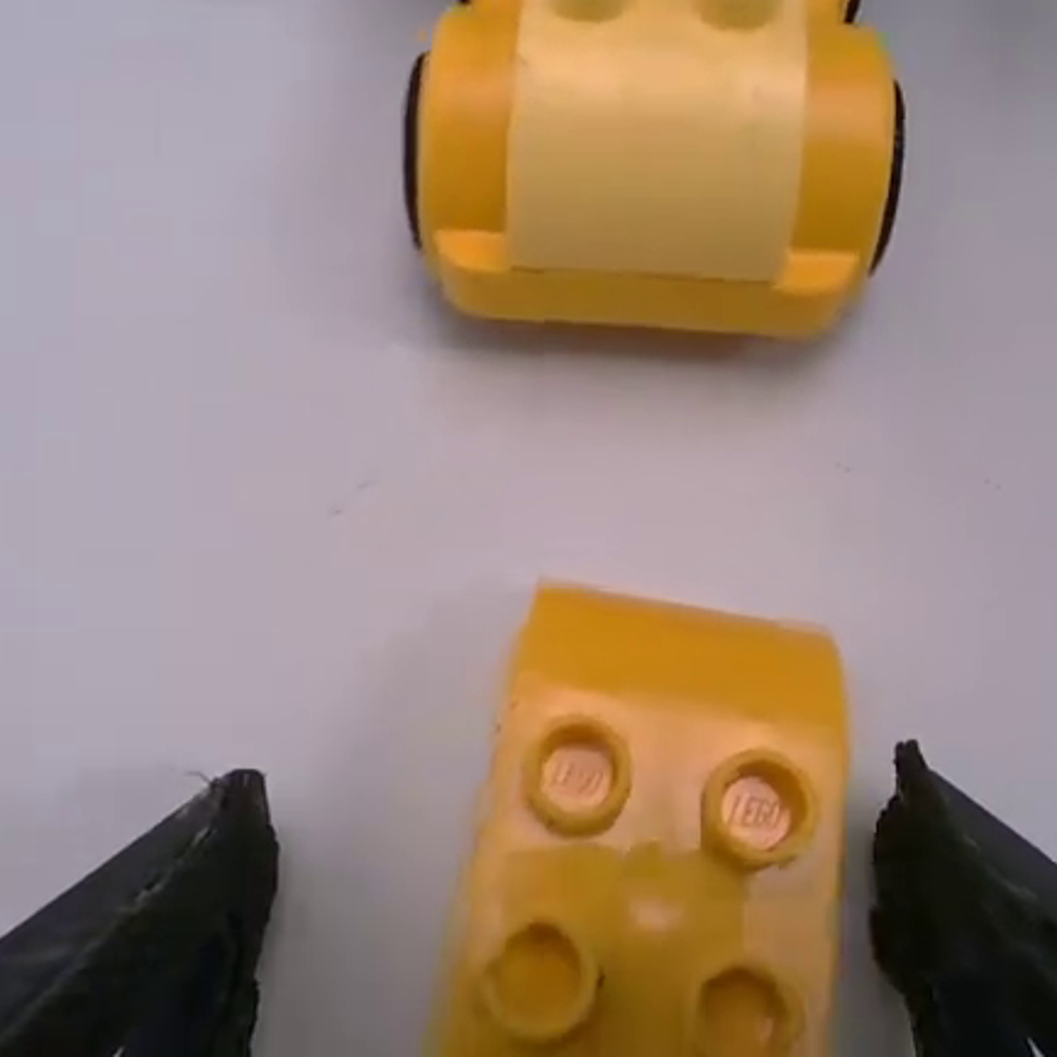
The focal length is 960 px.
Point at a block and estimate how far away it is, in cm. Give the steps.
Pixel: (662, 926)
Endpoints: (480, 819), (842, 859)
Size in the image = sqrt((842 - 480)**2 + (859 - 819)**2) = 364 px
Real size ~ 3.1 cm
Distance from the camera = focal length * real size / size in the image = 960 * 3.1 / 364 = 8.2 cm
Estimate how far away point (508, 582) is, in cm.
11.6
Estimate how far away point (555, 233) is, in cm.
10.9
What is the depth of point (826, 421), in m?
0.126
